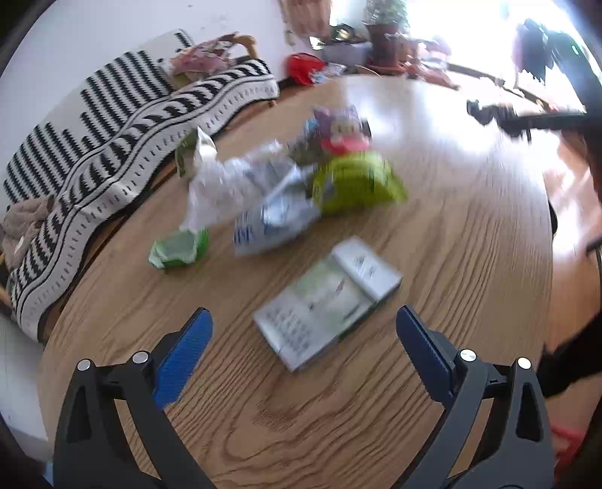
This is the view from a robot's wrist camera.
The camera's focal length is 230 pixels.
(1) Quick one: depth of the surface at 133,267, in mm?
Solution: The camera is 245 mm from the surface at 133,267.
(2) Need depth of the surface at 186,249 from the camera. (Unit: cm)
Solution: Estimated at 20.5 cm.
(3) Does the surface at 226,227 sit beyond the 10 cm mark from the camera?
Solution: Yes
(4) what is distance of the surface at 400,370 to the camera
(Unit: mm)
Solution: About 131 mm from the camera.
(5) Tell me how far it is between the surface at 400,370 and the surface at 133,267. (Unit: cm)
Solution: Around 31.6 cm, point to point.
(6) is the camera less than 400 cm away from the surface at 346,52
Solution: Yes
